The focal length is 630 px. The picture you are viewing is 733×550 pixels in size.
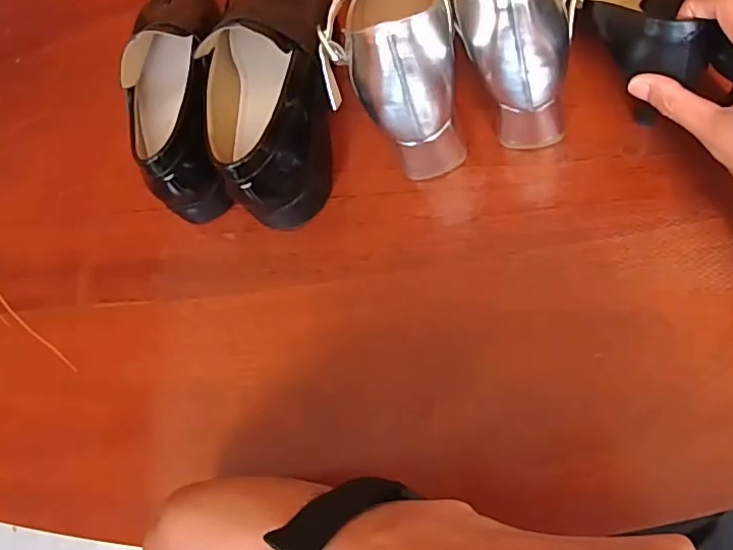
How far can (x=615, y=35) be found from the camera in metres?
0.341

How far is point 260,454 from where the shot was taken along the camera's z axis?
41.8 centimetres

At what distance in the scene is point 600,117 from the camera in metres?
0.417

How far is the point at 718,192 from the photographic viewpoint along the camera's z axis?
1.218 ft

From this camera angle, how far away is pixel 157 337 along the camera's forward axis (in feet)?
1.515

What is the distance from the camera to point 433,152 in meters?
0.430

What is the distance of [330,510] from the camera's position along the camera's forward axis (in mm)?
231

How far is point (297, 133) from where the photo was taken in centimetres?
42.8

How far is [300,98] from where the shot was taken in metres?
0.436
